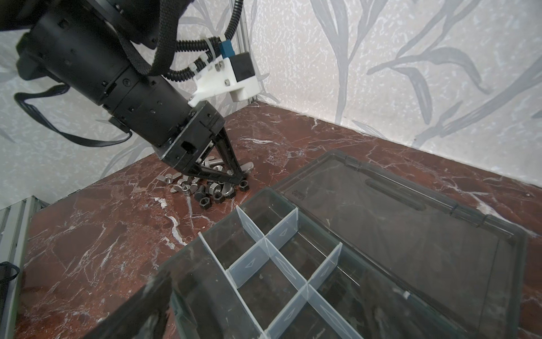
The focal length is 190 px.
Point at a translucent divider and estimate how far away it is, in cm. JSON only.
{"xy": [286, 227], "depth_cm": 28.6}
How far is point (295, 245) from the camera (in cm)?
29.7
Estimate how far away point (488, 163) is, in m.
0.373
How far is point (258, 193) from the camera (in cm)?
33.5
